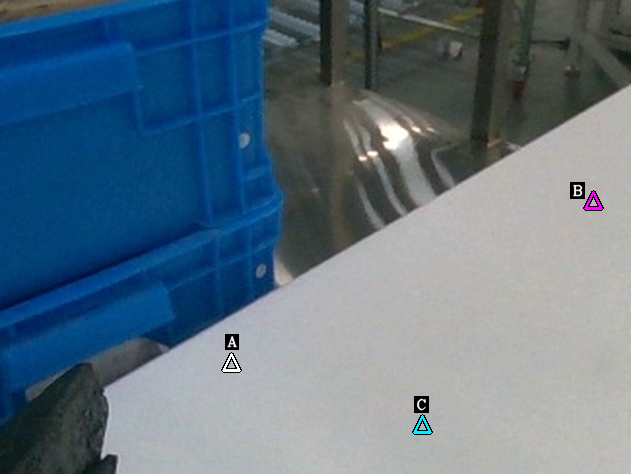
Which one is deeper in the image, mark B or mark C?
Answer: Mark B.
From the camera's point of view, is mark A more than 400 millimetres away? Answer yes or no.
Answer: Yes.
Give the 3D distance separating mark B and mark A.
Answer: Approx. 339 millimetres.
